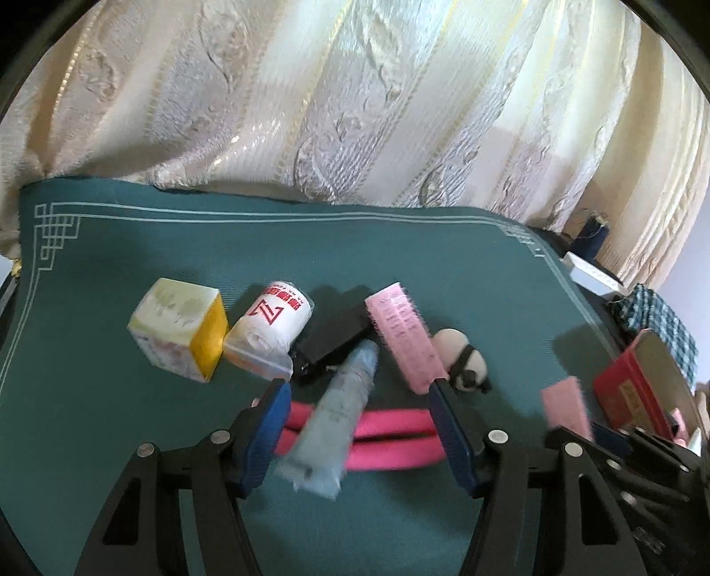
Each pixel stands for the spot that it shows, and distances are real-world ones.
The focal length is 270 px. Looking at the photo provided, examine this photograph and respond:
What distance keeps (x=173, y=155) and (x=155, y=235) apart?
92 mm

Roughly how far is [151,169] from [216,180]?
9.0 centimetres

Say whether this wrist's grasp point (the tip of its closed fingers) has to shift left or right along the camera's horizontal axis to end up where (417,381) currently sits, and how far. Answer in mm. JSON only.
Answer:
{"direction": "right", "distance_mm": 37}

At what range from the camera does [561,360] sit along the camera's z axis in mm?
217

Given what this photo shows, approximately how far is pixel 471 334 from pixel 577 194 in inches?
18.84

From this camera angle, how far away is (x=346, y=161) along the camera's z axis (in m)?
0.259

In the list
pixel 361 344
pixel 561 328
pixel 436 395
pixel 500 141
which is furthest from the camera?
pixel 500 141

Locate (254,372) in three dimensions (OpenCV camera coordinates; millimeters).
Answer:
(-68, 40, 166)

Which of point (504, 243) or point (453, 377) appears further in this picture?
point (504, 243)

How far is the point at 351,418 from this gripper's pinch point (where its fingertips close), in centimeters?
2.1

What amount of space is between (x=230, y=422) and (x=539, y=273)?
1.271ft

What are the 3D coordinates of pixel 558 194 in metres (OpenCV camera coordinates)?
(0.399, -0.234, 0.401)

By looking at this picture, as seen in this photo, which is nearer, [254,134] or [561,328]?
[254,134]

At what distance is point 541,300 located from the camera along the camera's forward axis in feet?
0.908

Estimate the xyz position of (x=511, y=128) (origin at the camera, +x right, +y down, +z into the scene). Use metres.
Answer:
(0.224, -0.268, 0.286)

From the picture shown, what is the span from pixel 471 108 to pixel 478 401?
0.968 ft

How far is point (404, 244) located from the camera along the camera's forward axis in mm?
297

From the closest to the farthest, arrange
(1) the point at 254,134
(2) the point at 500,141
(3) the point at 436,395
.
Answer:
(3) the point at 436,395
(1) the point at 254,134
(2) the point at 500,141

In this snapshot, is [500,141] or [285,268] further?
[500,141]

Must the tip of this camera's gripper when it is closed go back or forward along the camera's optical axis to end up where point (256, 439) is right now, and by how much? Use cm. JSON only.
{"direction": "back", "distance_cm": 5.7}

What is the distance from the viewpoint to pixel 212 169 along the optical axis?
0.763ft

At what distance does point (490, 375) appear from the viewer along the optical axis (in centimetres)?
19.4

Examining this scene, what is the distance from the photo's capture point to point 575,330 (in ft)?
0.832

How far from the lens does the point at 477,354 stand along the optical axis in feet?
0.566

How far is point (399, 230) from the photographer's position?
1.038ft

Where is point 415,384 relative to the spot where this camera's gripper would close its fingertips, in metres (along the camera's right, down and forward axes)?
(0.036, 0.012, 0.036)

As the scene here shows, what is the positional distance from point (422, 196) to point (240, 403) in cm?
33.4
